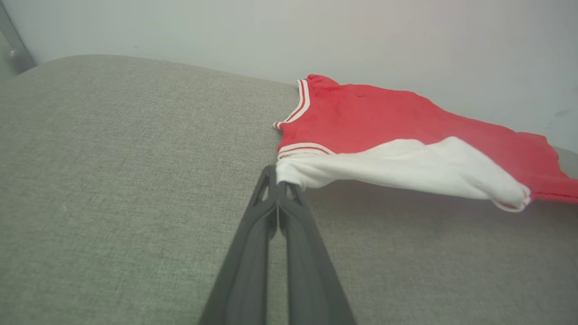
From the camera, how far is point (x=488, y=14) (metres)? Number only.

0.42

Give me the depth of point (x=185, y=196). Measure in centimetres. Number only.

17

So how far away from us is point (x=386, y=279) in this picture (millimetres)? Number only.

159

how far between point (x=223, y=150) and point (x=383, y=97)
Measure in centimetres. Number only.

28

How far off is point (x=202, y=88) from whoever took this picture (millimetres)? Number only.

296

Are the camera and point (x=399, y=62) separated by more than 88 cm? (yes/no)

no

